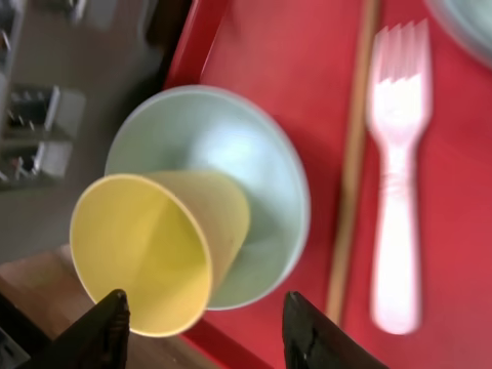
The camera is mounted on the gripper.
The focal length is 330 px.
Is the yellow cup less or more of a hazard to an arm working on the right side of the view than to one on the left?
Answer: less
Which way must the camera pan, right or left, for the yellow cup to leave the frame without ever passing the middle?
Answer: right
